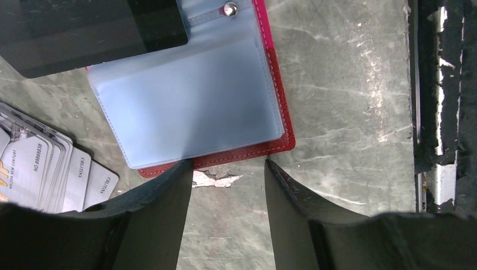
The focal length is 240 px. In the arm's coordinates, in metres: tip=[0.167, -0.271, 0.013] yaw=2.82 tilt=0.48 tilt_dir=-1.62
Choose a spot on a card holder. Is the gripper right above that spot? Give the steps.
Card holder: at (193, 105)
Where the gripper would land: (229, 161)
Offset right in the image ≈ -0.016 m
Offset up in the image ≈ 0.040 m
Image right, in the arm's axes = (cos(yaw), sin(yaw)) = (cos(2.82), sin(2.82)) = (-0.949, 0.316)
Image up, in the arm's axes = (-sin(yaw), cos(yaw)) = (-0.316, -0.949)
Move = offset right × image right + offset up × image up = -0.016 × (-0.949, 0.316) + 0.040 × (-0.316, -0.949) = (0.003, -0.043) m
Goal = tip + move = (0.167, -0.271) + (0.003, -0.043) = (0.170, -0.314) m
Length of the move = √(0.003² + (-0.043)²) = 0.043 m
Lined up (within 0.02 m)? 0.043 ≥ 0.02, so no
